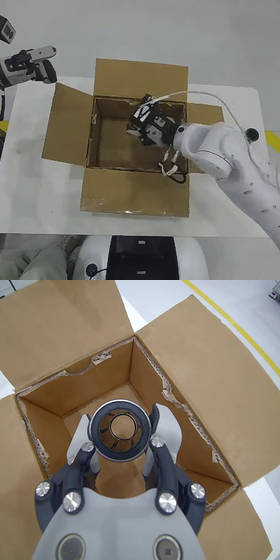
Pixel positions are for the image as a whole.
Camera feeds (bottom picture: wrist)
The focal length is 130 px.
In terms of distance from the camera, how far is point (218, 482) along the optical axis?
0.218 meters

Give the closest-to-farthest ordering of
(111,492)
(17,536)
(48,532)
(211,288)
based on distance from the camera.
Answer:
(48,532) < (17,536) < (111,492) < (211,288)

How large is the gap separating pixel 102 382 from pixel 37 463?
0.208 meters

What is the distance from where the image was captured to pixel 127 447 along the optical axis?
0.321ft

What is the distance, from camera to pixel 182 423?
23.2 centimetres

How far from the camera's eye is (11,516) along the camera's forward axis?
137mm

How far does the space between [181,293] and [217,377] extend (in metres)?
1.906

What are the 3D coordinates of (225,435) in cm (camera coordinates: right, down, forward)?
(12.2, 2.2, 19.3)

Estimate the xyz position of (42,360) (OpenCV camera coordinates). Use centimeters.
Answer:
(-15.4, -9.3, 17.4)

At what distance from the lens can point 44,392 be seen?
202 millimetres

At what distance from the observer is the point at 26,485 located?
5.82 inches

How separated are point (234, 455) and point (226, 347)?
0.161 meters

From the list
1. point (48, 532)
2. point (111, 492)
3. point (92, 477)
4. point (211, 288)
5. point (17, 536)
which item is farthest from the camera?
point (211, 288)

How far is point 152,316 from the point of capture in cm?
126.0

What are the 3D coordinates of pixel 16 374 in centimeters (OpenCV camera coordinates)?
(-19.1, -7.1, 16.5)

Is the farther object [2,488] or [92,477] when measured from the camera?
[2,488]

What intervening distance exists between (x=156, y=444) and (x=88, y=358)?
0.198 metres

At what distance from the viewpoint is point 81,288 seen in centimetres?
16.1

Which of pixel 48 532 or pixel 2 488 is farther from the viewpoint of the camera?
pixel 2 488

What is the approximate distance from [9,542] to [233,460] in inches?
12.72

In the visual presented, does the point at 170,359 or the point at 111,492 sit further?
the point at 111,492

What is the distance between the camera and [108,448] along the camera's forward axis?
9.3 centimetres

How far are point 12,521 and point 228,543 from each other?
0.947 ft
